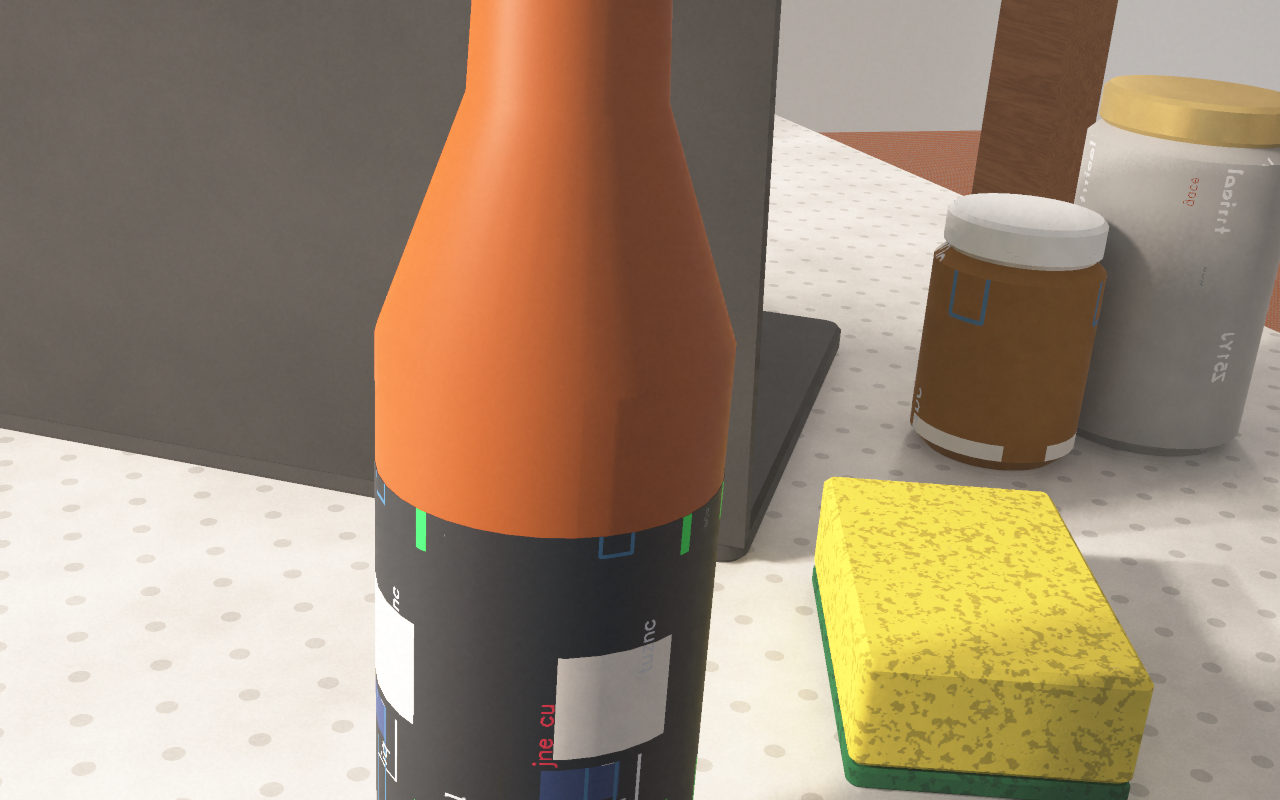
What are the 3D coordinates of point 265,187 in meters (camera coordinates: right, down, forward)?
(-0.112, -0.064, 0.421)

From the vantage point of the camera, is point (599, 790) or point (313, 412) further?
point (313, 412)

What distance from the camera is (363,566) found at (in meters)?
0.437

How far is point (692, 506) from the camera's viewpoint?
0.744 ft

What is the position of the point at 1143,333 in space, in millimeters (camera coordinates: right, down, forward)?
(194, -26, 541)

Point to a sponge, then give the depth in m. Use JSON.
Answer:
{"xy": [972, 646], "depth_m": 0.346}

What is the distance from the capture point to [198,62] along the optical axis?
40.3cm

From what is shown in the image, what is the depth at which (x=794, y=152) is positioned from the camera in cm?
107.6

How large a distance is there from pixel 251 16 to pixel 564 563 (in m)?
0.237

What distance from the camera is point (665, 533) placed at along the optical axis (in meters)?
0.223

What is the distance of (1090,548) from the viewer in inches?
18.97

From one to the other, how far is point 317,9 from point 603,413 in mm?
221

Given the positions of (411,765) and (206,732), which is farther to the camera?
(206,732)

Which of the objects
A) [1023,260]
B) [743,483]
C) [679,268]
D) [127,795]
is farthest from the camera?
[1023,260]

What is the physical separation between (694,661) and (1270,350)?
0.552 meters

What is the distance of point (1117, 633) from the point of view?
14.04 inches

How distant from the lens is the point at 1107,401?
557mm

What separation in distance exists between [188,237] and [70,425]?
107mm
